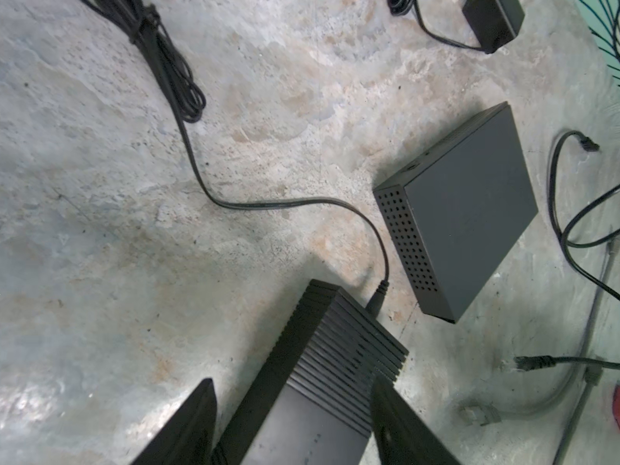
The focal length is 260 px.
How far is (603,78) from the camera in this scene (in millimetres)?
461

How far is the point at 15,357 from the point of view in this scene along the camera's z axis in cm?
8.8

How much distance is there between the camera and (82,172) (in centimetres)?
10.2

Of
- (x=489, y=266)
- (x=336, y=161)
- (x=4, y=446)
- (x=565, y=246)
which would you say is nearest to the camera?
(x=4, y=446)

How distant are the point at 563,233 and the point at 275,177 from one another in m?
0.375

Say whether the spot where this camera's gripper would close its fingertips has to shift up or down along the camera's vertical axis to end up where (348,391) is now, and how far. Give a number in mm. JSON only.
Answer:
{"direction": "down", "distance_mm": 25}

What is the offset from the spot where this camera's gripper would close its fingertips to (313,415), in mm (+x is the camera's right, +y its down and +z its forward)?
(8, 30, 32)

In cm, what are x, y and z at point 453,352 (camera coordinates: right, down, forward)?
(12.0, 9.5, 22.6)

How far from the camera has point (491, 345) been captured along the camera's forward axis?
25.7 centimetres

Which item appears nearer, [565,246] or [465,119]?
[465,119]

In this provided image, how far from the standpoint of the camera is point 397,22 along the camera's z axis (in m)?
0.209

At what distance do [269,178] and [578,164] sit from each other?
1.549 ft

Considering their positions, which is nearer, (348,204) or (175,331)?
(175,331)

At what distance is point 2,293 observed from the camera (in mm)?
88

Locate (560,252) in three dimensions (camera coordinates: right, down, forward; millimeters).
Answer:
(314, 24, 350)

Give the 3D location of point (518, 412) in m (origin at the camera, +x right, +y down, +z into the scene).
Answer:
(0.213, 0.173, 0.278)

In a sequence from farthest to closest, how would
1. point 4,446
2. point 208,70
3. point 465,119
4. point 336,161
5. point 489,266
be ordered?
point 465,119 > point 489,266 > point 336,161 > point 208,70 > point 4,446

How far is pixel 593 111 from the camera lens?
0.433m

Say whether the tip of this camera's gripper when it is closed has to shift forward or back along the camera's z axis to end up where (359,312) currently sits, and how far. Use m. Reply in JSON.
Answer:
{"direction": "forward", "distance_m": 0.048}

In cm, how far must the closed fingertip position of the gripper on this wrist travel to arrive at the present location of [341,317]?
4.9

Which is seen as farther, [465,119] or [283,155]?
[465,119]

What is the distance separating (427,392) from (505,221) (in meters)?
0.146

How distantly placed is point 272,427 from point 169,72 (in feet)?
0.503

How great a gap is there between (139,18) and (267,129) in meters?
0.069

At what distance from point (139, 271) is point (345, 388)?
114 mm

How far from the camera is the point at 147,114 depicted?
0.116 meters

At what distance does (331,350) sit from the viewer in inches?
5.15
